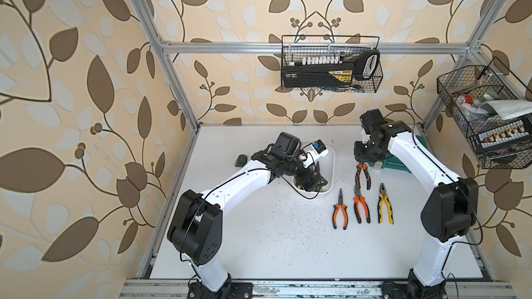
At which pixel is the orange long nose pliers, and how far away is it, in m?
(336, 206), 0.937 m
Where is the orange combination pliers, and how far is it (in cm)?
(358, 197), 96.2 cm
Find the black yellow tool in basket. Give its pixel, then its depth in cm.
(347, 70), 82.5 cm
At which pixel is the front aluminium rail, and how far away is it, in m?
(142, 297), 0.764 m
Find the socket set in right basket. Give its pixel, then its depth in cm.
(511, 133), 67.6 cm
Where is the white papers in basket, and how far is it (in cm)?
(506, 109), 64.8 cm
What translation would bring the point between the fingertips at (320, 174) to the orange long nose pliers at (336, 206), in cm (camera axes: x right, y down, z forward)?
7.5, 13.5, 9.8
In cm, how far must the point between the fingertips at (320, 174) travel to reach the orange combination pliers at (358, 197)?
23.0
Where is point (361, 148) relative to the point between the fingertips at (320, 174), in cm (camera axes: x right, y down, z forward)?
14.0, -9.0, -1.8
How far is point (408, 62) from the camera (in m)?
0.992
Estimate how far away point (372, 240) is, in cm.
87.8
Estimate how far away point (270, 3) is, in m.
0.831
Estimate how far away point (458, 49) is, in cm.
93.4
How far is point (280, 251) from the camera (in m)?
0.846
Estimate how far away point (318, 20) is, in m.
0.872
